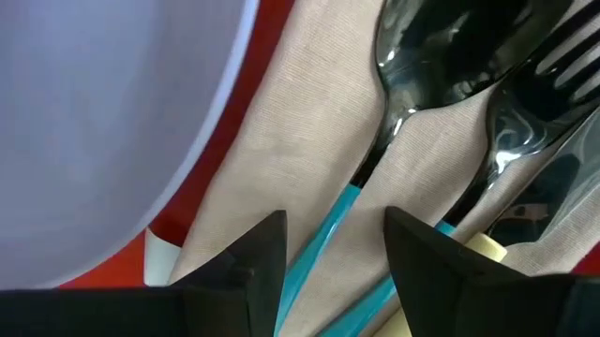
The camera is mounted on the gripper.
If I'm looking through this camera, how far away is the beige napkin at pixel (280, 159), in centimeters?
9.7 cm from the camera.

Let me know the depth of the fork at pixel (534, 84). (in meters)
Around 0.084 m.

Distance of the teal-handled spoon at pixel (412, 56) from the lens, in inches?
Approximately 3.4 in.

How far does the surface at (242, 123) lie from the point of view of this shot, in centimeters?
I'd say 9.6 cm.

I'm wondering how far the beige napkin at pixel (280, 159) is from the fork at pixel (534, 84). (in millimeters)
Around 76 mm.

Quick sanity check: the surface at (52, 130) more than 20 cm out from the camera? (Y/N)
N

